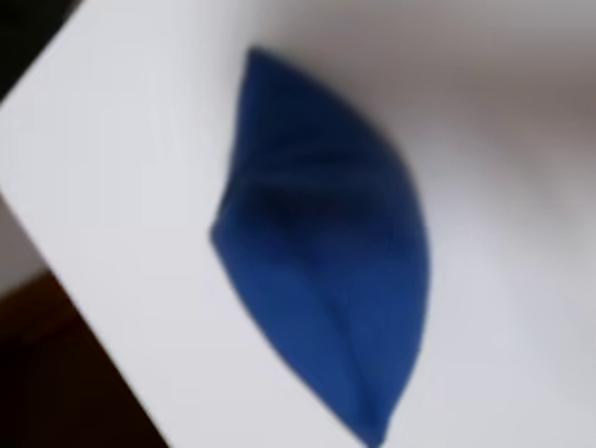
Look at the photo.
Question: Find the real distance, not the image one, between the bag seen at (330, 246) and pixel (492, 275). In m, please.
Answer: 0.075 metres

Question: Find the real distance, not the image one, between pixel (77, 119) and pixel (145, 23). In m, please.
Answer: 0.064 metres

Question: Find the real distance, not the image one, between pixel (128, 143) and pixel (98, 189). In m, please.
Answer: 0.033 metres

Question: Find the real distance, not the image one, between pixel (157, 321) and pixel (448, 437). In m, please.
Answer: 0.153 metres

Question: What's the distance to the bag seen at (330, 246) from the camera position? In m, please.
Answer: 0.234 metres

